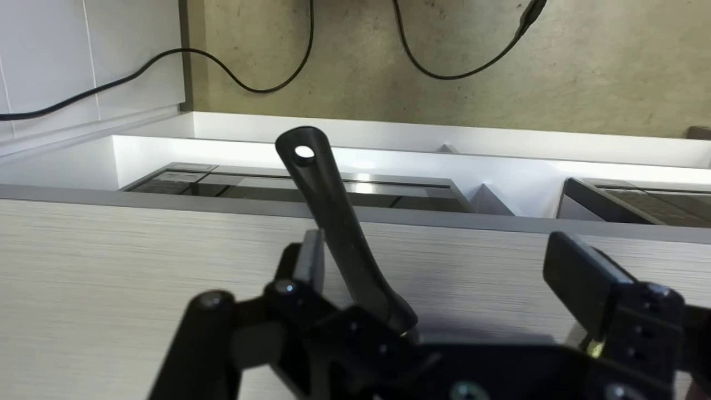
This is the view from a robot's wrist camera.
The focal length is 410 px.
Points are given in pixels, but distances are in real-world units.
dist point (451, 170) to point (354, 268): 0.535 meters
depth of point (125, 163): 0.754 meters
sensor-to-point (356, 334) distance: 0.090 meters
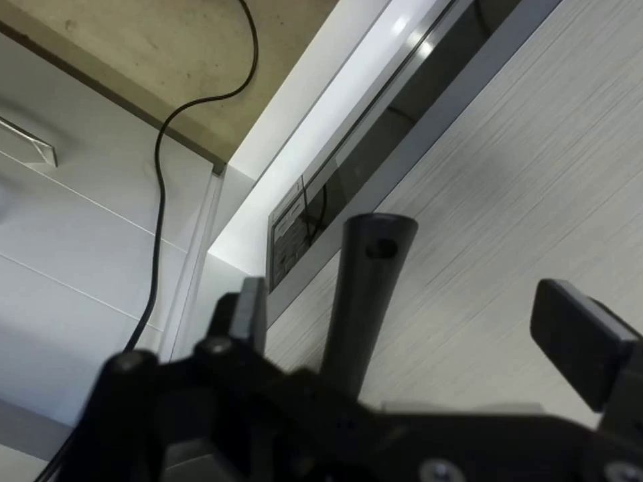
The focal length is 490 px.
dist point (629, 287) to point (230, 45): 0.984 meters
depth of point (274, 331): 0.356 meters
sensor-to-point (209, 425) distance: 0.114 meters
